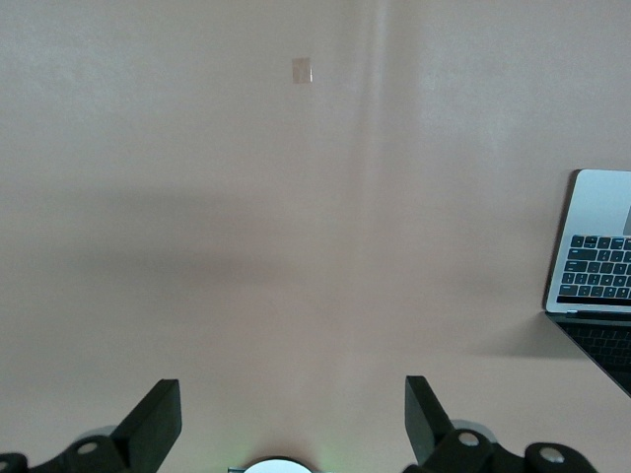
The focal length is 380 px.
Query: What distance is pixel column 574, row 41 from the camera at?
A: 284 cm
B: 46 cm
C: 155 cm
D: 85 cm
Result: B
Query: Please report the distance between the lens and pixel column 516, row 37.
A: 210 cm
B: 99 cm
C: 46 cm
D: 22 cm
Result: C
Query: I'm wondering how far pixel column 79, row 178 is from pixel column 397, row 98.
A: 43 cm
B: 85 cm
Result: A
